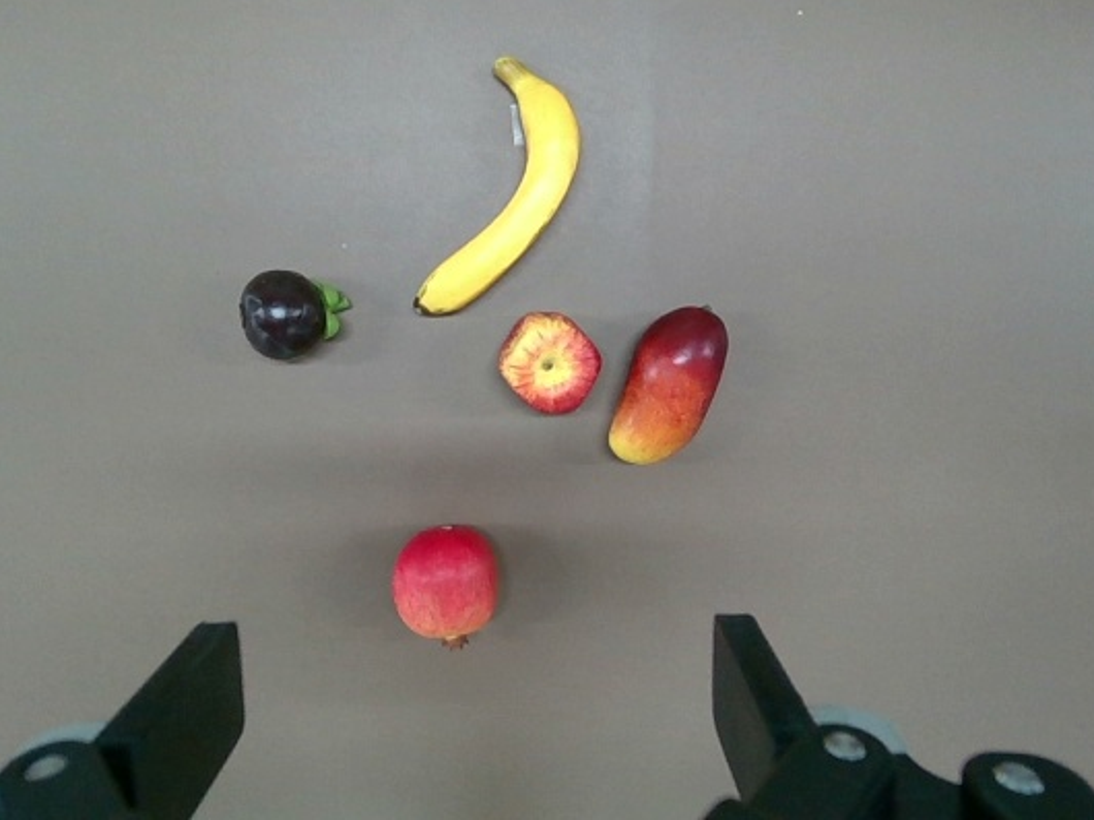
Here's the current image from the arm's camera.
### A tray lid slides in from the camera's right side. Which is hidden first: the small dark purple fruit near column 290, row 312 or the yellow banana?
the yellow banana

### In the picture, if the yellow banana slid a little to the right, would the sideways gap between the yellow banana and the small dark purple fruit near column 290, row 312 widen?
yes

